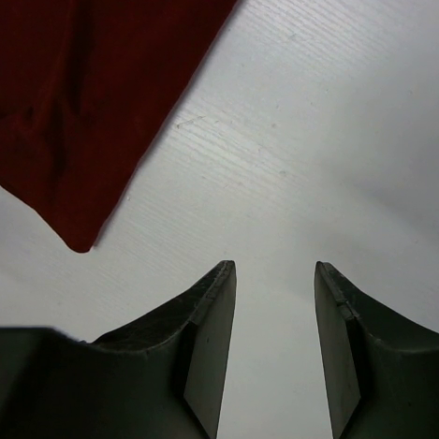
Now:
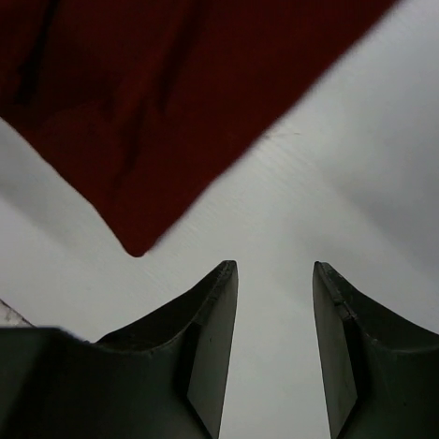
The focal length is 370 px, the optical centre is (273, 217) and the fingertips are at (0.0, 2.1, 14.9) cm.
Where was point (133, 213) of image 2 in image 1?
[71, 211]
